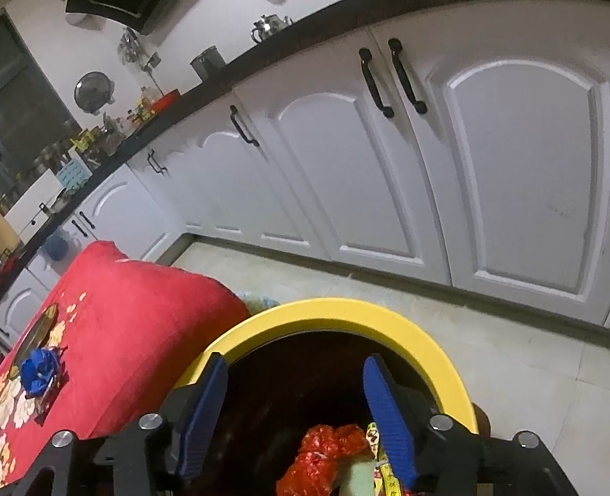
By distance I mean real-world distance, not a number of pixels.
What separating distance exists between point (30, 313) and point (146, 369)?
5.539 feet

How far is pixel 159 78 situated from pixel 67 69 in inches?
32.40

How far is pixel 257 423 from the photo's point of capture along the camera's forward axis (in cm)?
31.0

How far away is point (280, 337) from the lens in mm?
281

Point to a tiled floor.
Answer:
[579,407]

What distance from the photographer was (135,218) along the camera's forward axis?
5.315 feet

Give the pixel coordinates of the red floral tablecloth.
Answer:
[129,326]

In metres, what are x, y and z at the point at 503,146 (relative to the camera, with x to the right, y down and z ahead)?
(0.296, -0.160, 0.386)

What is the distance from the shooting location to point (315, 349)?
0.28m

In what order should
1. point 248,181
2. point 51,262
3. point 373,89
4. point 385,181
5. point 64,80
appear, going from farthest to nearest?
point 64,80, point 51,262, point 248,181, point 385,181, point 373,89

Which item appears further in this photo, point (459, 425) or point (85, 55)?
point (85, 55)

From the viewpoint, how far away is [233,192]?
1058 mm

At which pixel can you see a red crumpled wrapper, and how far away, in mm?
(312, 469), 280 mm

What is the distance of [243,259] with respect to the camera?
143.3 cm

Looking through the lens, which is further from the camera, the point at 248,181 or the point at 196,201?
the point at 196,201

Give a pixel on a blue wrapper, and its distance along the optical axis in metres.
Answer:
(37,369), 0.269 metres

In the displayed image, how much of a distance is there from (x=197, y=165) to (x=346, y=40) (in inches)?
31.45

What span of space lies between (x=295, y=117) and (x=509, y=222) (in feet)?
1.53

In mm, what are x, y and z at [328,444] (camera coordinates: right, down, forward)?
(29, 223, 308)

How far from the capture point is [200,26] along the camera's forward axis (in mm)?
1209

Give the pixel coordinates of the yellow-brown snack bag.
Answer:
[387,479]

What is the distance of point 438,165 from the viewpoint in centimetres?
49.7
